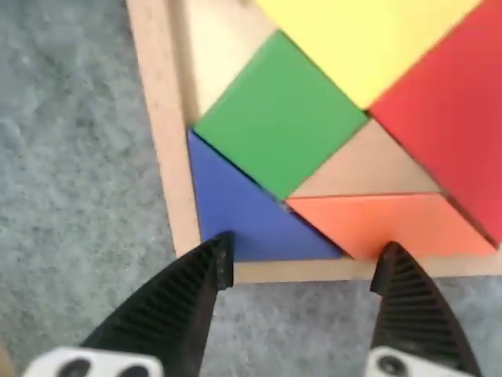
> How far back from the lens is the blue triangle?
approx. 4.6 in
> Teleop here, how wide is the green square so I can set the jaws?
approx. 1.4 in
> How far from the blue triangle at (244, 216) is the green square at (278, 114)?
approx. 1.4 in
